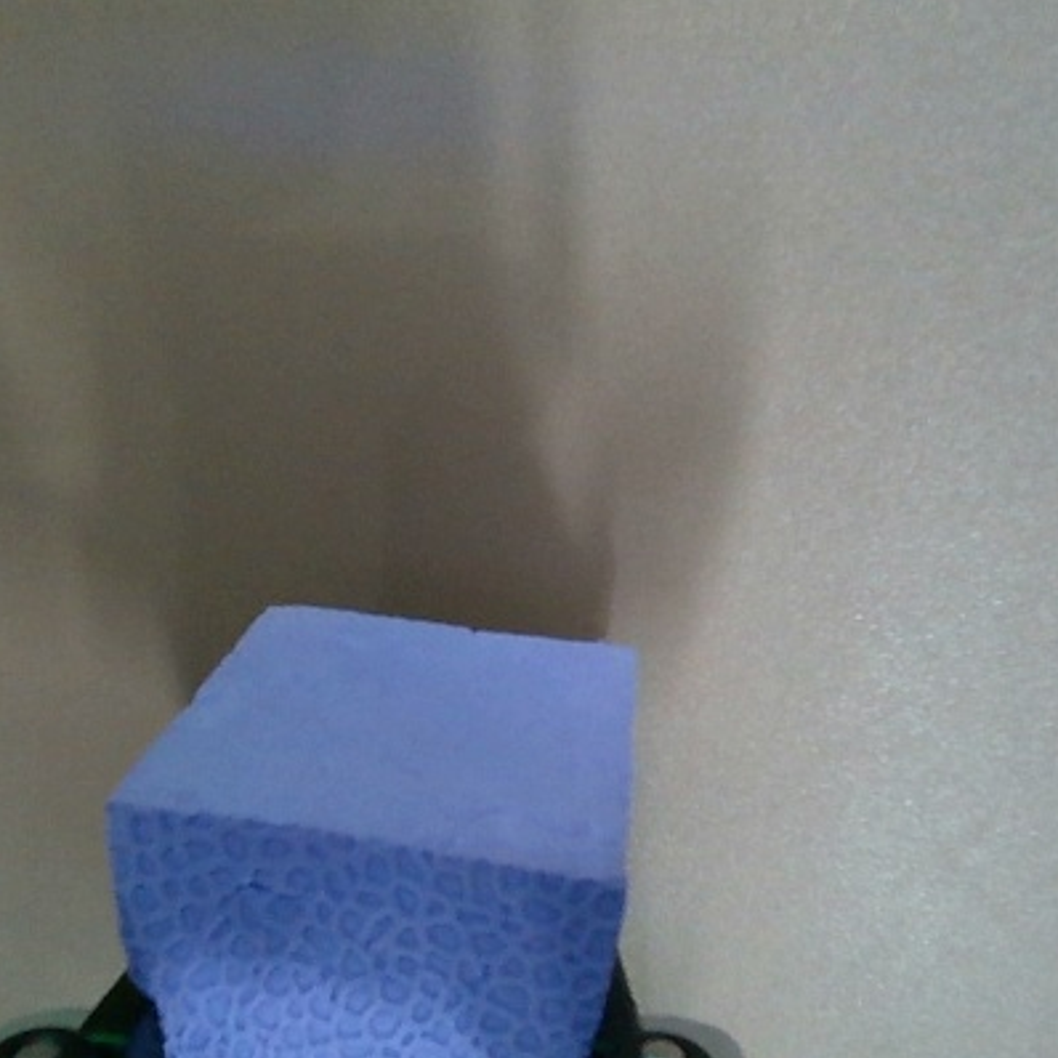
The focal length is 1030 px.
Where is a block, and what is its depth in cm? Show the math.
Position in the image: (370, 838)
Endpoints: (115, 889), (613, 951)
Apparent span = sqrt((613 - 115)^2 + (951 - 889)^2) = 502 px
Real span ≈ 5.6 cm
Distance from the camera = focal length * real span / apparent span = 1030 * 5.6 / 502 = 11.5 cm
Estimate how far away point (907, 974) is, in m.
0.19
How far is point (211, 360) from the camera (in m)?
0.17
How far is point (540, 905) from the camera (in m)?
0.11
